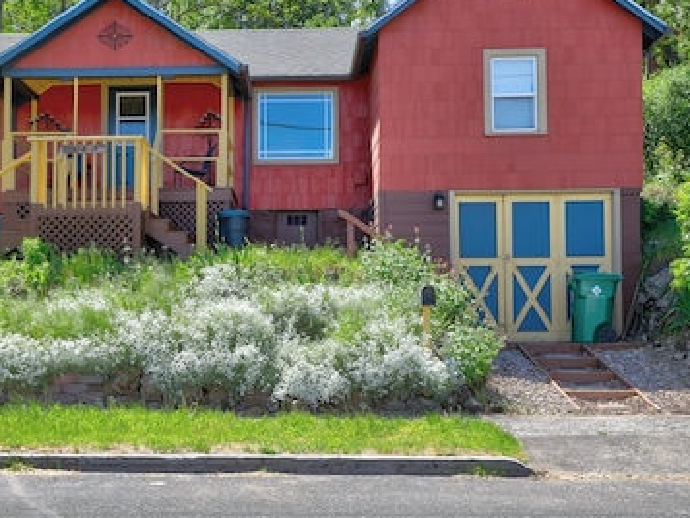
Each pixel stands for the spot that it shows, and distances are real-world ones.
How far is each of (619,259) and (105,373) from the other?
31.7ft

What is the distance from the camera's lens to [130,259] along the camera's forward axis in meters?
15.5

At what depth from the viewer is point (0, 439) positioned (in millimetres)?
8863

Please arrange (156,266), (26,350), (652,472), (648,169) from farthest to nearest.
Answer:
(648,169) > (156,266) > (26,350) > (652,472)

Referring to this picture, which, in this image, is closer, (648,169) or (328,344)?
(328,344)

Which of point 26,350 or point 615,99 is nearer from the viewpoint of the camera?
point 26,350

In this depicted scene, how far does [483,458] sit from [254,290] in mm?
5392

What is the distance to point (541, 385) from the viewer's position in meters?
13.0

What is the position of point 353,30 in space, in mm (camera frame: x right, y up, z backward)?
(183, 5288, -22897)

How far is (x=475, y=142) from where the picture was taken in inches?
675

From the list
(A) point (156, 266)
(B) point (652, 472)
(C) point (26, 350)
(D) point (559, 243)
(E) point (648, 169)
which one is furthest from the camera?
(E) point (648, 169)

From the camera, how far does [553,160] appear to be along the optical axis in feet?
56.2

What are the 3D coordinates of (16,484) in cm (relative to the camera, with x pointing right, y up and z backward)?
(-270, -185, -779)

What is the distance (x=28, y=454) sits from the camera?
27.9 feet

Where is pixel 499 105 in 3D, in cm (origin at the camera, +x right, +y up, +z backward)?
(265, 265, -1730)

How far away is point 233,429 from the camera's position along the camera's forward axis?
9.49 meters

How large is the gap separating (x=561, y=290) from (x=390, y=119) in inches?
162

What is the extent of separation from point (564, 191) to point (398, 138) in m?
2.98

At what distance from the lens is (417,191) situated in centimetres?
1703

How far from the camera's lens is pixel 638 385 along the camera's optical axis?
43.1ft

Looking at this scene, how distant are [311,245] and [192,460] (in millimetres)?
10964

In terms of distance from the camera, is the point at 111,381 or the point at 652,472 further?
the point at 111,381

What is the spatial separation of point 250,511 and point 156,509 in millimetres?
703
